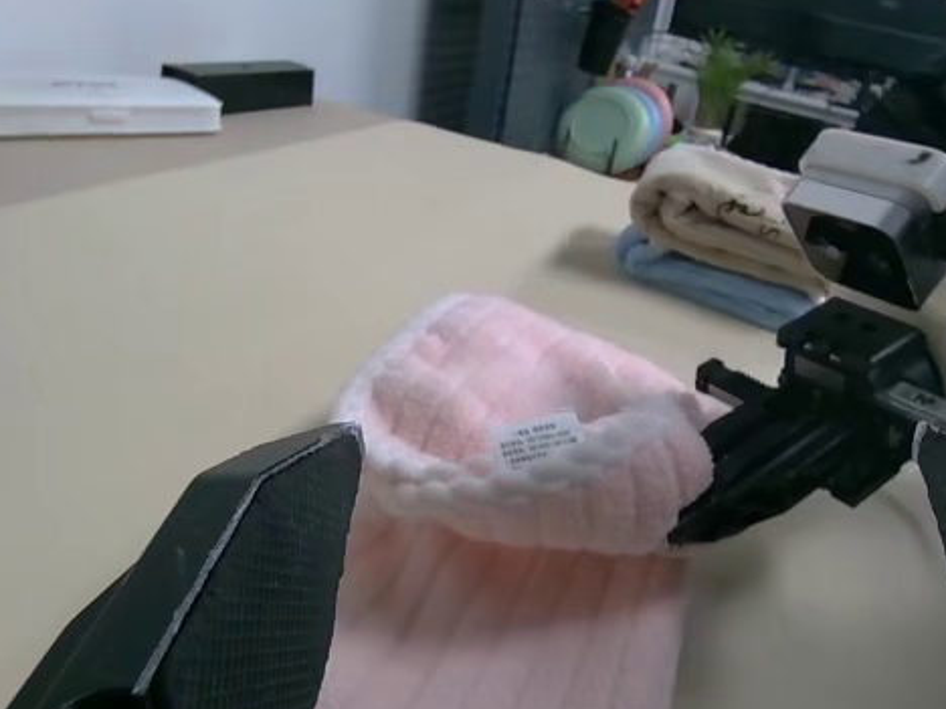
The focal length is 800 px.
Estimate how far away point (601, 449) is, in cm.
24.1
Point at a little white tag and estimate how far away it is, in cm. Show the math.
Pixel: (528, 443)
Edges: (498, 451), (580, 430)
Apparent span = √((580 − 498)² + (451 − 430)²) = 85 px
True span ≈ 2.6 cm
Distance from the camera = focal length × true span / apparent span = 800 × 2.6 / 85 = 24.5 cm
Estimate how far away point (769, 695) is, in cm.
23.8
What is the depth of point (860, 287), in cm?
27.9
